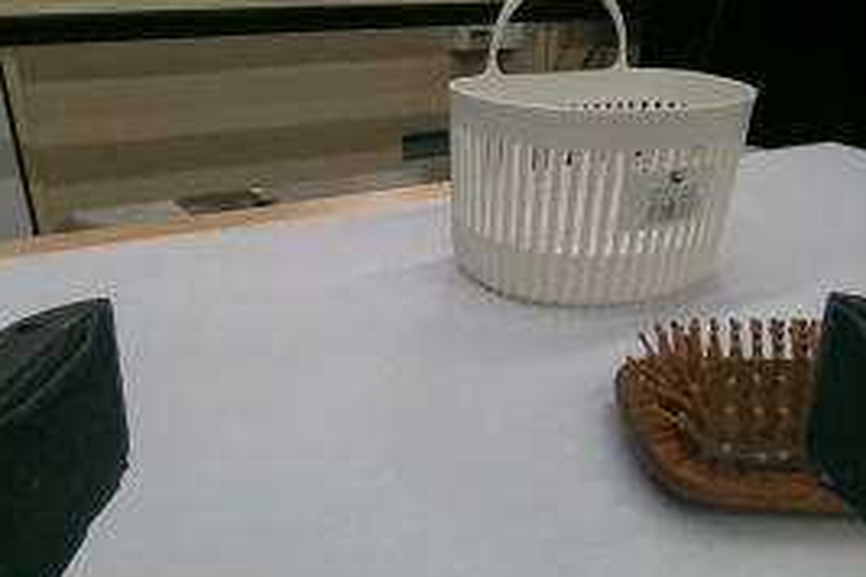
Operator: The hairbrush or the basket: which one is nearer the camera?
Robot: hairbrush
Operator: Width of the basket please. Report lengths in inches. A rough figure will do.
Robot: 6
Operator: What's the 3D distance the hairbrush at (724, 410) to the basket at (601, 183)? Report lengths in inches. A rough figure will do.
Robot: 5
